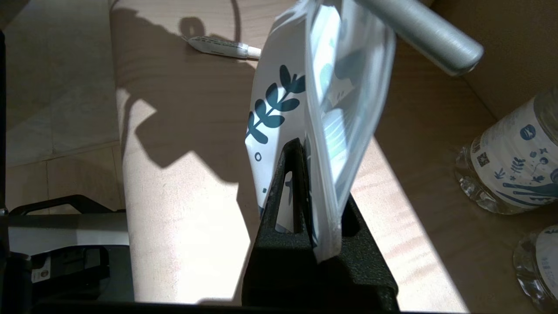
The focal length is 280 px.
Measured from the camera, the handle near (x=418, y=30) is 3 inches away.
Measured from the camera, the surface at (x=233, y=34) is 11 inches away.
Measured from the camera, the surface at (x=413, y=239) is 8 inches away.
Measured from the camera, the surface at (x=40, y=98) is 41 inches away.
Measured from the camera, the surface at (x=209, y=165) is 8 inches away.
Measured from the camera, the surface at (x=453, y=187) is 10 inches away.
